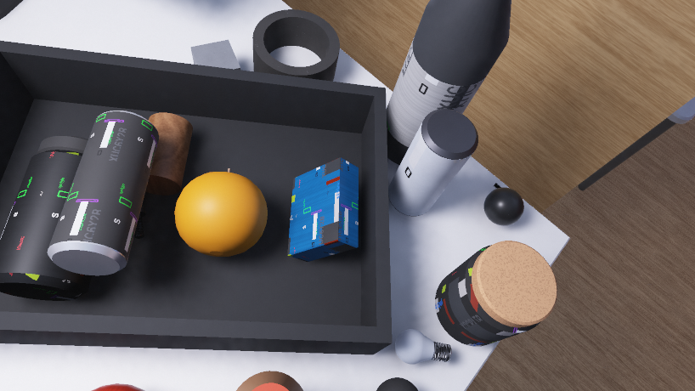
**Question:** Which is farther out, the can located at x=105, y=195 or the box located at x=324, y=212?
**Answer:** the box

**Question:** Judge whether the bulb located at x=420, y=348 lies more than 24 cm away from the camera. Answer yes or no.
**Answer:** yes

**Question:** Tell me the distance from the camera to the spot at x=538, y=102.
**Answer:** approximately 74.8 cm

**Question:** Are the camera and the spot at x=470, y=324 more than 20 cm apart? Answer yes or no.
**Answer:** yes

**Question:** Please report the distance between the lens and the spot at x=502, y=355.
**Answer:** approximately 134.7 cm

**Question:** How far is the bulb located at x=420, y=348 located from the box located at x=324, y=212?
**Answer:** approximately 15.1 cm

**Question:** What depth does the camera see the spot at x=507, y=276 at?
**Answer:** approximately 38.1 cm

**Question:** Which is at less depth: the spot at x=197, y=93 or the spot at x=510, y=93?
**Answer:** the spot at x=197, y=93

